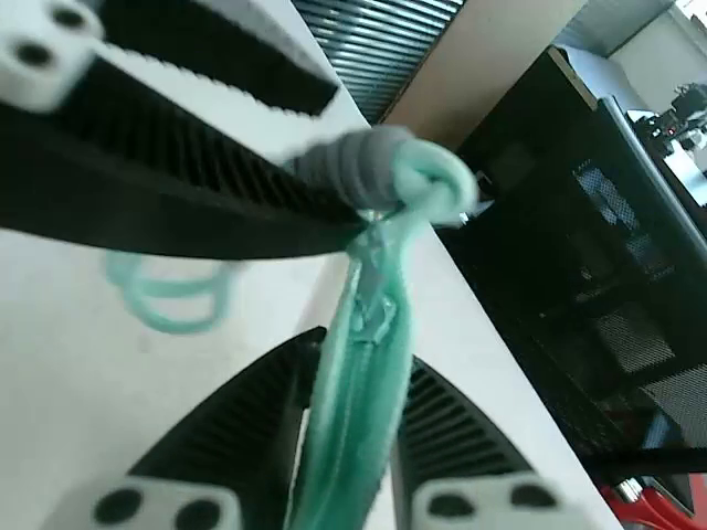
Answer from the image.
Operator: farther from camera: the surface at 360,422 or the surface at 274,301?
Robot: The surface at 274,301
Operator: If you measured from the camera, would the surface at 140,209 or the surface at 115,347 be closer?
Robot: The surface at 140,209
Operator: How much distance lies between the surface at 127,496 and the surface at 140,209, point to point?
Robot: 43 mm
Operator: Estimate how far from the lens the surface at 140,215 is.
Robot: 82 mm
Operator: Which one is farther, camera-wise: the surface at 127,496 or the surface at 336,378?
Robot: The surface at 336,378
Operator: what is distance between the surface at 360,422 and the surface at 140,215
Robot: 58 mm
